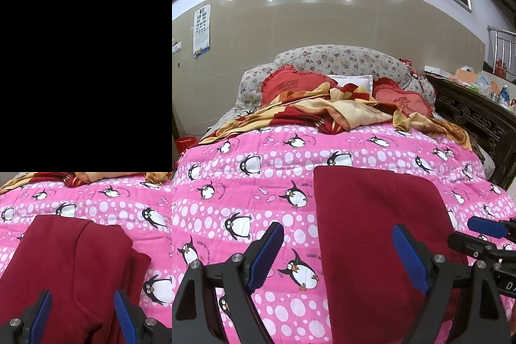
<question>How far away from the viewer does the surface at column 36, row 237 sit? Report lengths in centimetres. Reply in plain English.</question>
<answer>The distance between the lens and the surface at column 36, row 237 is 25.7 centimetres.</answer>
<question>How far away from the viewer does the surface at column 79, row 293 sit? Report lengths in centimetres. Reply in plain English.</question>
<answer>The distance between the lens and the surface at column 79, row 293 is 17.4 centimetres.</answer>
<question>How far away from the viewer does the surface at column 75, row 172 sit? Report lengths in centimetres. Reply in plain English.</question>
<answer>The distance between the lens and the surface at column 75, row 172 is 36.3 centimetres.</answer>
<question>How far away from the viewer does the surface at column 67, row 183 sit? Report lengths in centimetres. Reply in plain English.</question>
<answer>The distance between the lens and the surface at column 67, row 183 is 38.3 centimetres.</answer>
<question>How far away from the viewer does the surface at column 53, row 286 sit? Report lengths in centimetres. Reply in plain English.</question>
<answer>The distance between the lens and the surface at column 53, row 286 is 18.6 centimetres.</answer>
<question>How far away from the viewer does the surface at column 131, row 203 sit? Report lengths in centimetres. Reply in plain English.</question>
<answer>The distance between the lens and the surface at column 131, row 203 is 28.0 centimetres.</answer>
